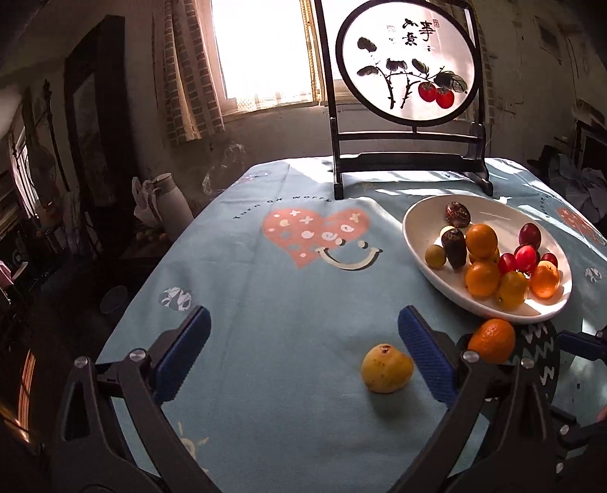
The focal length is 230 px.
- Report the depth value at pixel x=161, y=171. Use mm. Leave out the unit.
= 1169
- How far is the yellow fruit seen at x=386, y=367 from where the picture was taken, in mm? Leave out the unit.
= 138
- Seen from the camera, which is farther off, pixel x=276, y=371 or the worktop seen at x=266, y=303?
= worktop seen at x=266, y=303
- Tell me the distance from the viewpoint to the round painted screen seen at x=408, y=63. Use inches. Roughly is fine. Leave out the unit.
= 13
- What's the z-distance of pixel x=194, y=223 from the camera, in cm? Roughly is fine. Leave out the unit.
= 38
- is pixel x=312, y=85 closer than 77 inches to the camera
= yes
